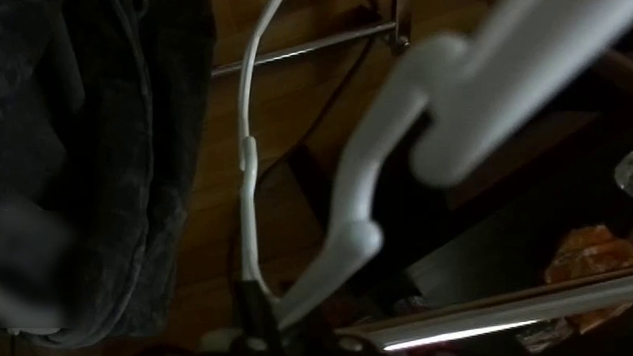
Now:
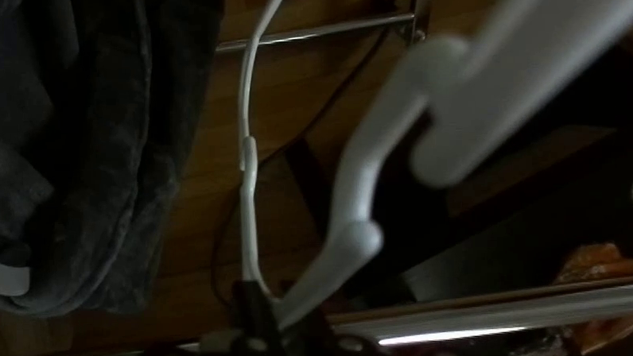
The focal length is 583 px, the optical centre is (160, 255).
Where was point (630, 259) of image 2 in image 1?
[620, 239]
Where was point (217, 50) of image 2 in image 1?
[212, 74]
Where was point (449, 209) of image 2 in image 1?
[447, 202]
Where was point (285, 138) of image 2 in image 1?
[285, 146]
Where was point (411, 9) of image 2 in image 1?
[392, 17]
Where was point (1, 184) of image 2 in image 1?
[30, 238]
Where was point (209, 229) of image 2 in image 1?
[222, 237]
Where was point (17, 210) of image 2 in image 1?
[45, 257]
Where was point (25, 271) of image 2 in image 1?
[56, 310]
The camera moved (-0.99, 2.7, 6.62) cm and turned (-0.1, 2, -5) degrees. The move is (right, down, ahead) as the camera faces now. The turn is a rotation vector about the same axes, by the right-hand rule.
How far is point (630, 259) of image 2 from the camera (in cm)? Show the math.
Match in image 1: (620, 239)
Lens distortion: small
Corrected for the turn = (620, 239) rotated by (0.1, -2, 5) degrees = (588, 277)
Disparity in x = 588 - 630 = -42 px
Pixels from centre = 588 - 160 = 428 px
Depth = (focal length * move right - pixels from centre * move ahead) / disparity = (583 * (-0.99) - 428 * 6.62) / (-42) = (-577.17 - 2833.36) / (-42) = -3410.53 / (-42) = 81.2 cm
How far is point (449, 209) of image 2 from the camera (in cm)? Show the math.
Match in image 1: (447, 202)
Lens distortion: small
Corrected for the turn = (447, 202) rotated by (0.1, -2, 5) degrees = (426, 226)
Disparity in x = 426 - 449 = -23 px
Pixels from centre = 426 - 160 = 266 px
Depth = (focal length * move right - pixels from centre * move ahead) / disparity = (583 * (-0.99) - 266 * 6.62) / (-23) = (-577.17 - 1760.92) / (-23) = -2338.09 / (-23) = 101.7 cm
